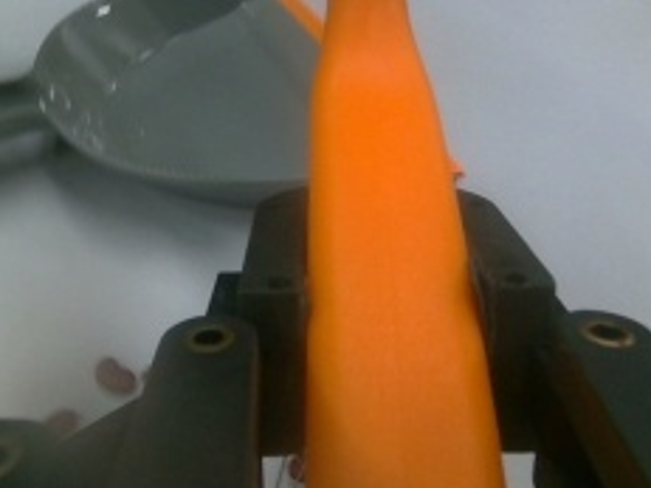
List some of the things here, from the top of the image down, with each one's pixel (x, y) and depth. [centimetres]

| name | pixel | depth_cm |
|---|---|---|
| brown bean | [111, 373] | 19.2 |
| brown bean | [63, 421] | 18.2 |

